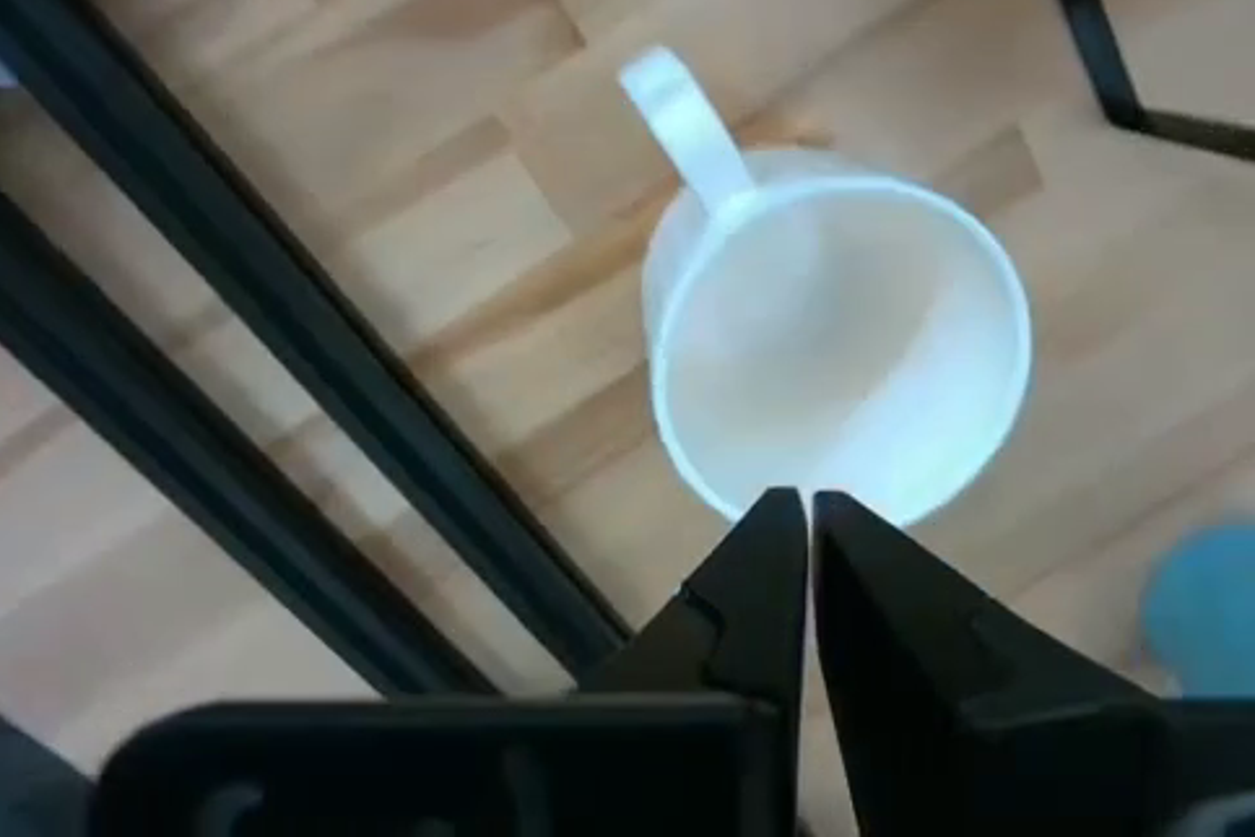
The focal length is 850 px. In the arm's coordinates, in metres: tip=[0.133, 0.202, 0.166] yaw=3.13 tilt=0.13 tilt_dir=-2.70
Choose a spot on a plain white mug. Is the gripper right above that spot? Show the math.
Plain white mug: pixel (837, 315)
Where the gripper would land: (706, 291)
Error right in the picture ~ 0.041 m
Error up in the picture ~ -0.009 m
Picture right, in the arm's axes = (cos(yaw), sin(yaw)) = (cos(3.13), sin(3.13)) = (-1.000, 0.012)
Picture up, in the arm's axes = (-sin(yaw), cos(yaw)) = (-0.012, -1.000)
Move = error right * picture right + error up * picture up = 0.041 * (-1.000, 0.012) + (-0.009) * (-0.012, -1.000) = (-0.041, 0.009) m
Target = tip + move = (0.133, 0.202) + (-0.041, 0.009) = (0.092, 0.211) m
Length of the move = sqrt((-0.041)**2 + 0.009**2) = 0.042 m
Lined up (within 0.02 m)? 0.042 >= 0.02, so no
